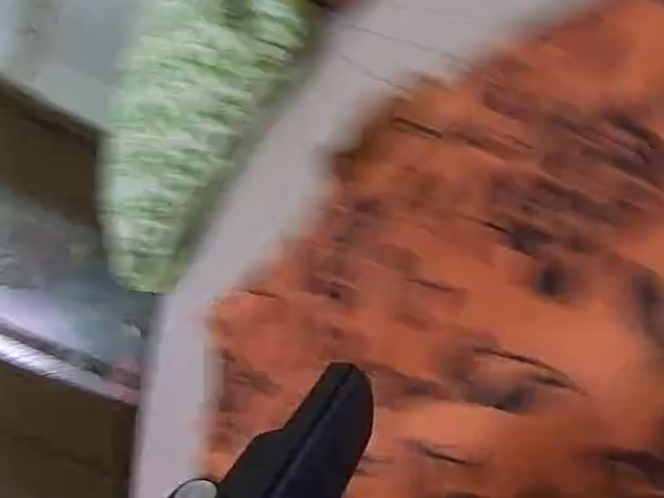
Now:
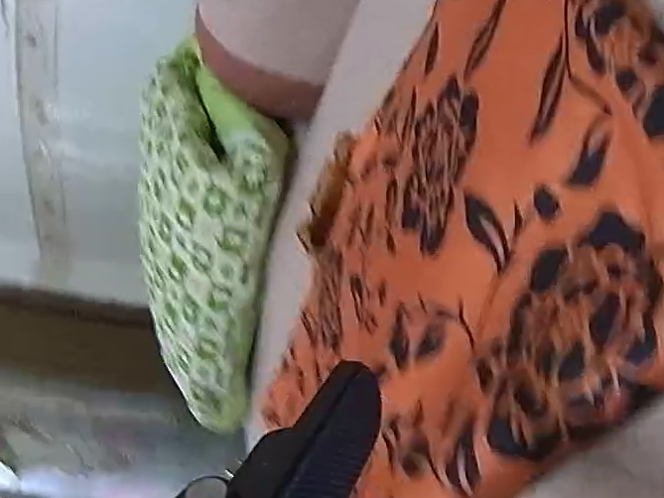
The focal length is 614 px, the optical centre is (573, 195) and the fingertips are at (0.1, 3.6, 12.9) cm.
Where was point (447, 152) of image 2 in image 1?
[609, 191]
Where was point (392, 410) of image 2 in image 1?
[431, 437]
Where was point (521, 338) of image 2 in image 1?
out of view
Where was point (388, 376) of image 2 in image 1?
[437, 400]
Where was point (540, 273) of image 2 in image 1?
out of view
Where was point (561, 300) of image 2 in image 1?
out of view
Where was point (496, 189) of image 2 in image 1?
out of view
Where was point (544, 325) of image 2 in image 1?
out of view
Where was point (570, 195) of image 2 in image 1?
out of view
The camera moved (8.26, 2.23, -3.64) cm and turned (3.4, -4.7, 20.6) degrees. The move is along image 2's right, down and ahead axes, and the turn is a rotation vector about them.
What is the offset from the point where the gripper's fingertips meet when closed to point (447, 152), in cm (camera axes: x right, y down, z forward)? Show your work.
In image 1: (609, 191)
Lens distortion: small
Without the rotation = (609, 191) rotated by (-3.4, 4.7, -20.6) degrees = (662, 205)
Parallax in x = 662 - 447 = 215 px
Pixels from centre = 662 - 573 = 89 px
Depth = (focal length * move right - pixels from centre * move ahead) / parallax = (614 * 8.26 - 89 * (-3.64)) / 215 = (5071.64 - (-323.96)) / 215 = 5395.6 / 215 = 25.1 cm
Right of the camera ≈ -5.3 cm
Down from the camera ≈ -1.8 cm
From the fingertips = (right, down, depth) - fingertips = (-5.3, -1.8, 25.1) - (0.1, 3.6, 12.9) = (-5.4, -5.4, 12.2) cm
Is that point where the fingertips would close? no
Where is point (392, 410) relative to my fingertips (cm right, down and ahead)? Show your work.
In image 1: (431, 437)
Lens distortion: large, but it has little effect on this depth
Without the rotation = (431, 437) rotated by (-3.4, 4.7, -20.6) degrees = (581, 503)
Parallax in x = 581 - 392 = 189 px
Pixels from centre = 581 - 573 = 8 px
Depth = (focal length * move right - pixels from centre * move ahead) / parallax = (614 * 8.26 - 8 * (-3.64)) / 189 = (5071.64 - (-29.12)) / 189 = 5100.76 / 189 = 27.0 cm
Right of the camera ≈ -8.6 cm
Down from the camera ≈ 10.2 cm
From the fingertips = (right, down, depth) - fingertips = (-8.6, 10.2, 27.0) - (0.1, 3.6, 12.9) = (-8.7, 6.6, 14.1) cm
Is that point where the fingertips would close? no
